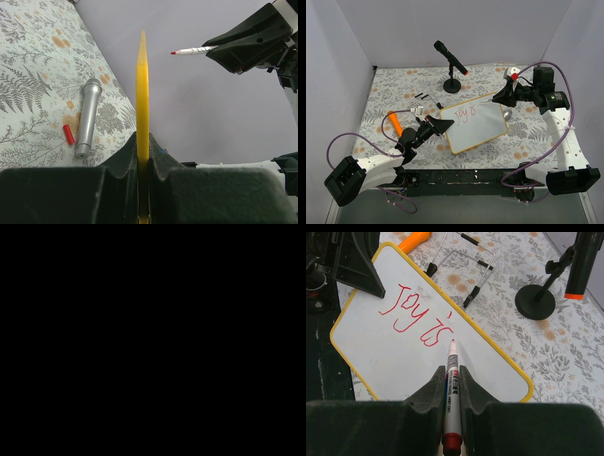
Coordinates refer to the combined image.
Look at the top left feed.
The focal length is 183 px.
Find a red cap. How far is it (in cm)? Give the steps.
Location: (68, 134)
Endpoints: (64, 124), (72, 144)
Span in pixels = sqrt((72 - 64)^2 + (144 - 124)^2) = 22 px
True span: about 4.4 cm
Distance from the camera = focal length * true span / span in pixels = 183 * 4.4 / 22 = 36.6 cm
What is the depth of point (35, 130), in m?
0.314
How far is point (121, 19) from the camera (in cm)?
74.6
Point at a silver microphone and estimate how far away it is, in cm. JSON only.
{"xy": [88, 116], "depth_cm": 41.2}
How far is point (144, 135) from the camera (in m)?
0.090
